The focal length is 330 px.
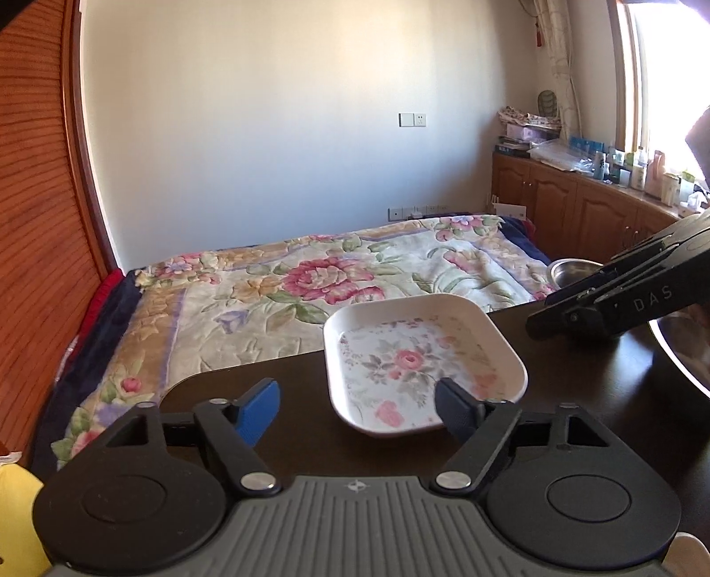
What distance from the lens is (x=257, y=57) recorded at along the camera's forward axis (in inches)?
52.49

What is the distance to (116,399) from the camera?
49.2cm

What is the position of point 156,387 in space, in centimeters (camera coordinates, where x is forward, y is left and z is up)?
(56.0, 40.4, -16.1)

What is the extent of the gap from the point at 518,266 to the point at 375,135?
3.974 ft

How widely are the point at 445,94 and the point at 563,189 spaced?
0.91 m

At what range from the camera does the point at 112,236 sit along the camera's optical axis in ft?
5.24

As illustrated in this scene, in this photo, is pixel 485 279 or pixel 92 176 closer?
pixel 485 279

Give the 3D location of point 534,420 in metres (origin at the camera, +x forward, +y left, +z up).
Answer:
(0.084, -0.052, -0.034)

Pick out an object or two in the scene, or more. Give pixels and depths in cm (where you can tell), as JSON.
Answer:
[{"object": "dark table", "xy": [289, 399], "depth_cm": 24.2}, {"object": "floral quilt", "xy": [310, 275], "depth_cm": 97.9}, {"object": "larger steel bowl", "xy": [684, 346]}]

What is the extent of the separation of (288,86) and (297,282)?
1253mm

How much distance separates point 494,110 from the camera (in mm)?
1748

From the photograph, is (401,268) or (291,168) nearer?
(401,268)

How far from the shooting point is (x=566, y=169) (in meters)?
1.36

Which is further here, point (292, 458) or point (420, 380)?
point (420, 380)

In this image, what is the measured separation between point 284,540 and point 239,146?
1900 mm

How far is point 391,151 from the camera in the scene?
5.878 feet

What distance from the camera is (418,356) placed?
27.2 centimetres

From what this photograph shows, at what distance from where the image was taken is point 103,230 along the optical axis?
79.5 cm
